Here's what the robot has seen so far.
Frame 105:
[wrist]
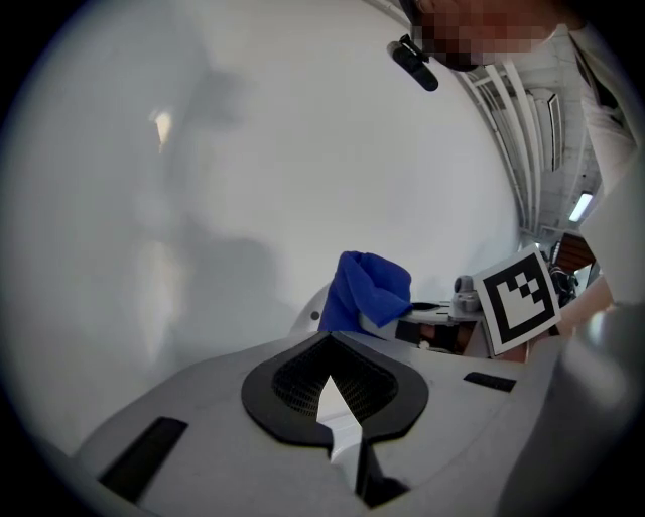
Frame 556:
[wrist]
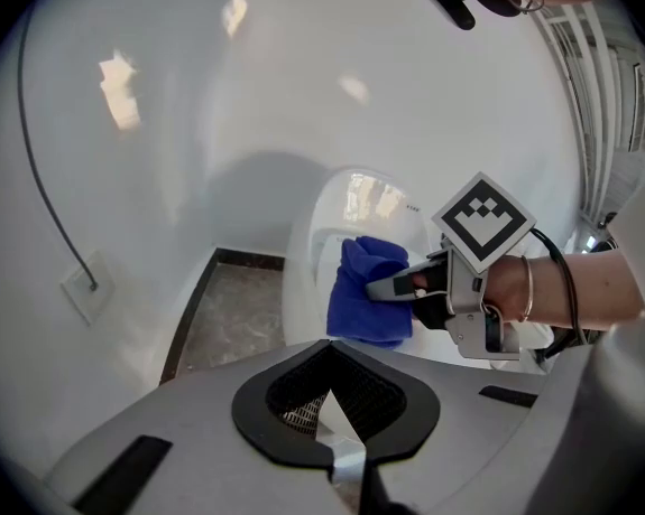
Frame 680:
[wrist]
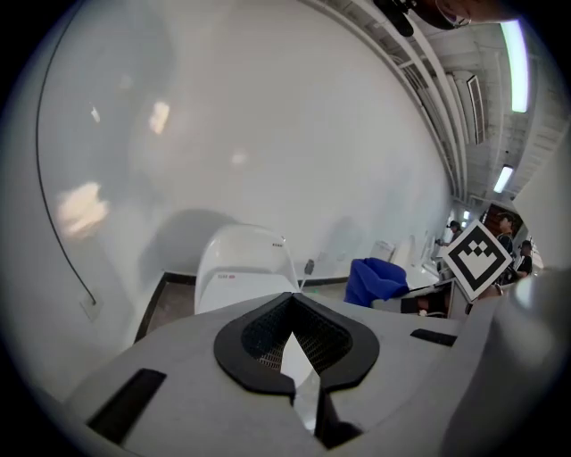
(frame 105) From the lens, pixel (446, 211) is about 75 cm away.
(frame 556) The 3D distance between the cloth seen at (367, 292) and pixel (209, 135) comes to 74 cm.
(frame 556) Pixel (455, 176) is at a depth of 74 cm.
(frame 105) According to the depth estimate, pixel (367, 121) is 46 cm from the camera.
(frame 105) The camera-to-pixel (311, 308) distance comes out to 25 cm.
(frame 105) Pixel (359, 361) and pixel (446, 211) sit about 103 cm from each other.
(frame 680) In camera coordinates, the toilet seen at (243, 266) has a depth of 58 cm.
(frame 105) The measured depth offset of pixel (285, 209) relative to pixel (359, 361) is 41 cm.
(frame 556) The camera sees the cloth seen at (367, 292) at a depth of 21 cm.
